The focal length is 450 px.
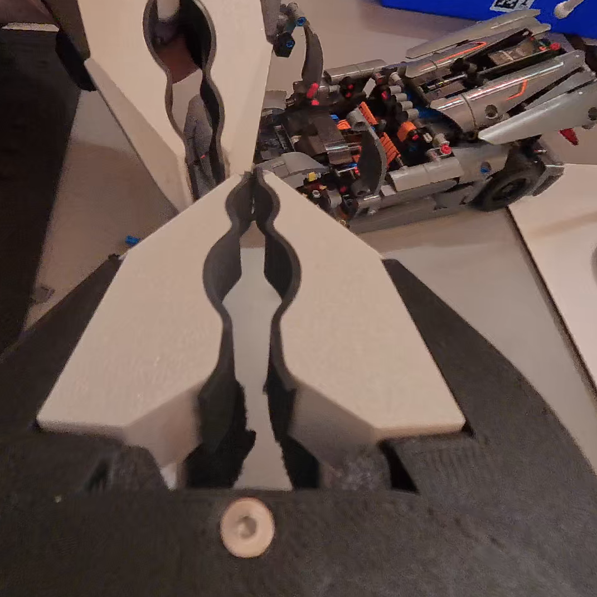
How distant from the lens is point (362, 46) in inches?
16.20

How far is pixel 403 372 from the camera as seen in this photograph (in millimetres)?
77

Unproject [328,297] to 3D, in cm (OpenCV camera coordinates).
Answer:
(0.5, -0.1, 8.8)

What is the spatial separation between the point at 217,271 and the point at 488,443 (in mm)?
57

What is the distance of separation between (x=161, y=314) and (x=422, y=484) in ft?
0.16

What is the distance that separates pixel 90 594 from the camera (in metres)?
0.05

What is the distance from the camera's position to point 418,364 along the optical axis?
7.8 centimetres

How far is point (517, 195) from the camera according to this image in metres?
0.34

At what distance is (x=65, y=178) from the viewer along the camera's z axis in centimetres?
27.7

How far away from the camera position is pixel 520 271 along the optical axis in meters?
0.33

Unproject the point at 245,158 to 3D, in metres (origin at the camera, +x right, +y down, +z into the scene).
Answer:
(-0.019, -0.049, 0.147)

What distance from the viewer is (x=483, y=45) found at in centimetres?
29.4

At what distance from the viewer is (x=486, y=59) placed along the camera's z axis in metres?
0.29

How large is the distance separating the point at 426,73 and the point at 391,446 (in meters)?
0.29

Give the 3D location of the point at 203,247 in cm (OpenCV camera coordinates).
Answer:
(-2.1, -1.2, 9.6)
